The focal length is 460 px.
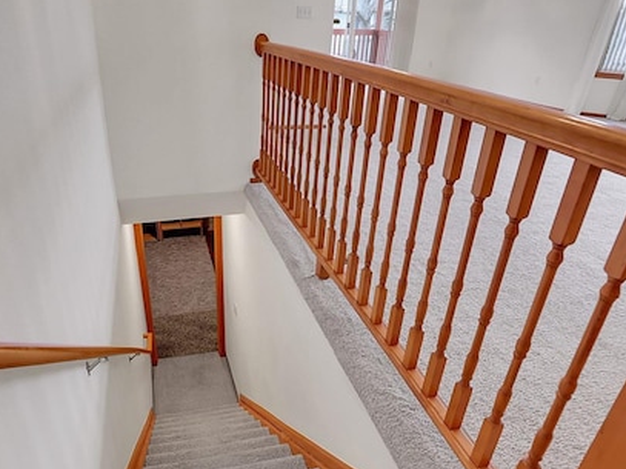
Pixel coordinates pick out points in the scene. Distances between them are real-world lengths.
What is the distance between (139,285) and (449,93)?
13.5 ft

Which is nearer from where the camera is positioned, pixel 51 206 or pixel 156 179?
pixel 51 206

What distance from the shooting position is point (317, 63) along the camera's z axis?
190 centimetres

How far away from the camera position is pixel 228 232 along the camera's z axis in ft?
15.0

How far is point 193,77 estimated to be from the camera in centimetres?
295

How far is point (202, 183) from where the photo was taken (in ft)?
10.7

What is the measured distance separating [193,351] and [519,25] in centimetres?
586

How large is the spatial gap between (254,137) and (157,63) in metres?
0.80

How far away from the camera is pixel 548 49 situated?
6.49m

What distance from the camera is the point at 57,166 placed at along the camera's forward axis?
1.49 m

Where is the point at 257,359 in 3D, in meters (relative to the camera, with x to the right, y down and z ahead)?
(-0.46, 1.00, 3.60)

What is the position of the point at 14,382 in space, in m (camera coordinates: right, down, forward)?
(-0.65, 0.32, 0.92)

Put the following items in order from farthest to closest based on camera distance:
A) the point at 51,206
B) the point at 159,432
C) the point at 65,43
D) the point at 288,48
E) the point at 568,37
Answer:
the point at 568,37, the point at 159,432, the point at 288,48, the point at 65,43, the point at 51,206

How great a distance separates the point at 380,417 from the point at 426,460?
20cm

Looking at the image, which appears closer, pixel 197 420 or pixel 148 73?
pixel 148 73

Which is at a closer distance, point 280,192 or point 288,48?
point 288,48

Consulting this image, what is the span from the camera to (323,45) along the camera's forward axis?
3337mm

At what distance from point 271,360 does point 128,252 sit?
1.57 metres

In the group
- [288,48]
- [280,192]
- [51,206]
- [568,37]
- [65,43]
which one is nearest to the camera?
[51,206]

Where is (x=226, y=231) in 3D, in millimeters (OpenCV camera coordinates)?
(-906, -27, 4669)

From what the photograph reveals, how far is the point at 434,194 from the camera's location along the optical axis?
313 centimetres

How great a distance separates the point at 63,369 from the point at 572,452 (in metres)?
1.48

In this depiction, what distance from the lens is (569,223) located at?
2.90 feet
